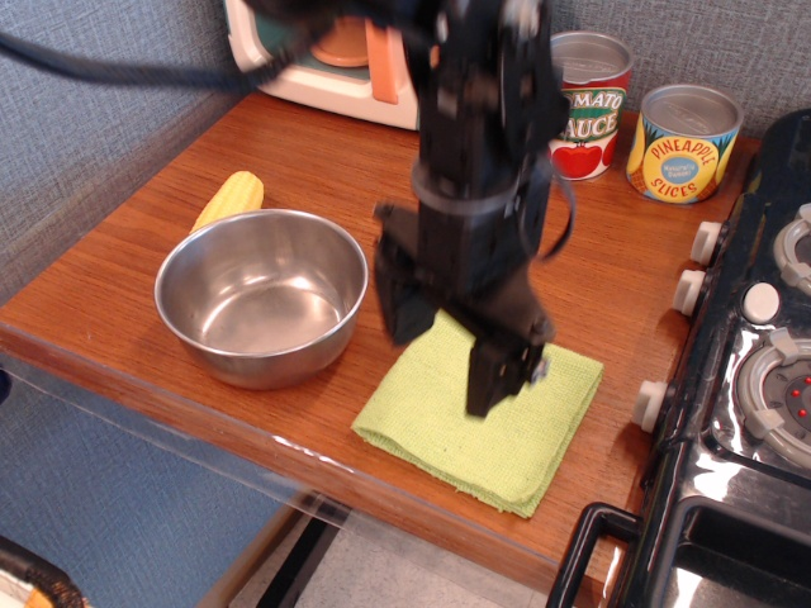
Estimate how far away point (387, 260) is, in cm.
33.2
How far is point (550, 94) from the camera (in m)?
0.25
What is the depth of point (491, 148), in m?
0.26
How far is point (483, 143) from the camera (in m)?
0.25
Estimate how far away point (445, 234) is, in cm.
28.7
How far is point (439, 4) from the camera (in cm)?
19.7
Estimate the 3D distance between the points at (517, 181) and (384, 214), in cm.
7.6
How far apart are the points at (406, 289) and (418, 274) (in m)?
0.02
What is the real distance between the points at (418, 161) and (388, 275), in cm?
6.7
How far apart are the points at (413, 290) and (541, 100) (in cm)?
12.8
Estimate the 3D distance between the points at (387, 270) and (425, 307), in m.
0.04
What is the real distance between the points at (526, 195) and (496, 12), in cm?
8.9
